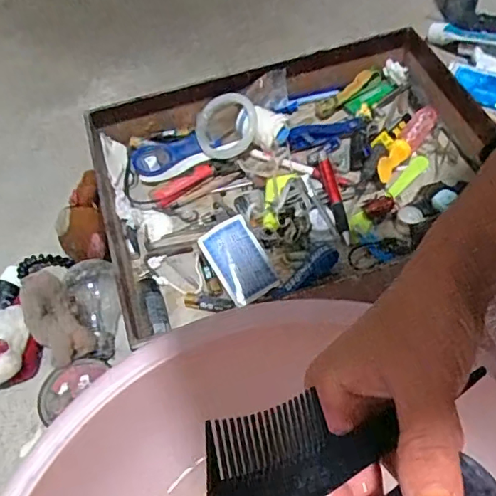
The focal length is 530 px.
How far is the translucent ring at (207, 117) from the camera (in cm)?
61.7
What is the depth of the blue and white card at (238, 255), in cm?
54.2
